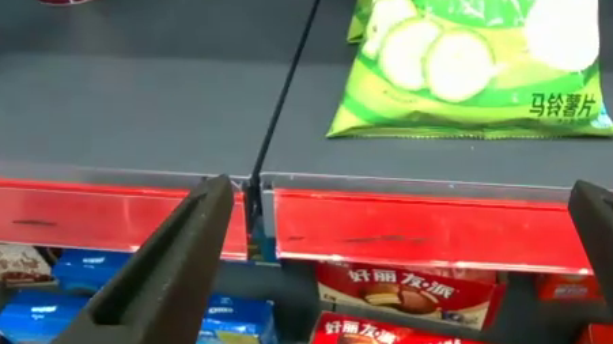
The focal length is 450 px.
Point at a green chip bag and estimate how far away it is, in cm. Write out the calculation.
Position in the image: (469, 49)
Endpoints: (359, 49), (598, 49)
Size in pixels = 598 - 359 = 239 px
True size: about 13.3 cm
Depth = focal length * true size / size in pixels = 450 * 13.3 / 239 = 25.0 cm
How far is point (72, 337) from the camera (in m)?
0.071
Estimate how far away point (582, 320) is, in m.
0.644
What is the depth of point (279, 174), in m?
0.257
